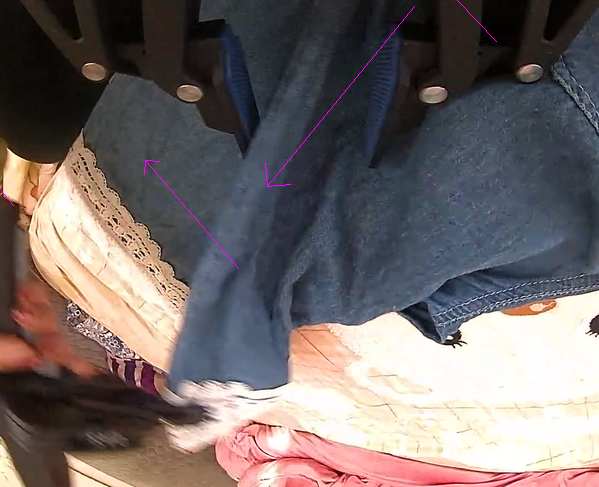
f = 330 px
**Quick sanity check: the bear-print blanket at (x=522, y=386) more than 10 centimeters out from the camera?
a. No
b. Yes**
b

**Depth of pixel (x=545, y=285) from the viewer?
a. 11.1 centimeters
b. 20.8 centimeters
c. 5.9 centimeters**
a

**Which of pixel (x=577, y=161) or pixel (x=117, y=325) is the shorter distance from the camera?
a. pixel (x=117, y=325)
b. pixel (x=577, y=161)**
b

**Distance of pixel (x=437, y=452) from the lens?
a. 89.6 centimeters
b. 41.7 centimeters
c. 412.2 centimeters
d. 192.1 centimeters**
b

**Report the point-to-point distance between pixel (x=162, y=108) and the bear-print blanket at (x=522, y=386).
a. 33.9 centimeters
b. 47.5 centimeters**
a

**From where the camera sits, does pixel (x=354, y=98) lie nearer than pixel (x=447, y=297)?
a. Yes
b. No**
a

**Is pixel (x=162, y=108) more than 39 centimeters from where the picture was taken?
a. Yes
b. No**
b

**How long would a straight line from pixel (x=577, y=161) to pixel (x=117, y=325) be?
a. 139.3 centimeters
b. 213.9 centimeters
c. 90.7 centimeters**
c

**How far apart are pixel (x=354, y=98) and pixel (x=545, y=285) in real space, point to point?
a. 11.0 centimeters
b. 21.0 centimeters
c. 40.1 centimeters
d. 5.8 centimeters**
a

